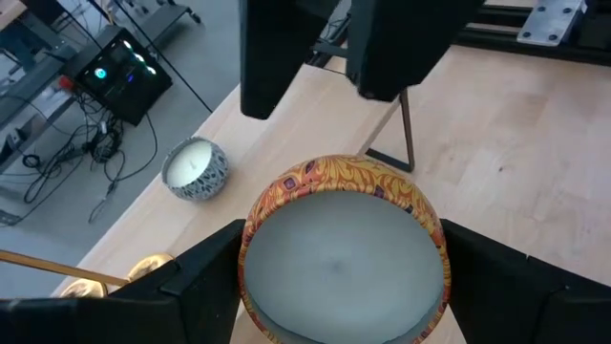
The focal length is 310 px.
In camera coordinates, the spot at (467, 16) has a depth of 61 mm.
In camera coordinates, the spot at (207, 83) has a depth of 2173 mm.
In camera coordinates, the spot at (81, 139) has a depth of 2347 mm.
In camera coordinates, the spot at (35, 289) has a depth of 1755 mm.
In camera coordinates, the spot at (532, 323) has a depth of 63 mm.
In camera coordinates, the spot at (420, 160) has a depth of 417 mm.
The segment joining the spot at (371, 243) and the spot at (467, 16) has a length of 60 mm.
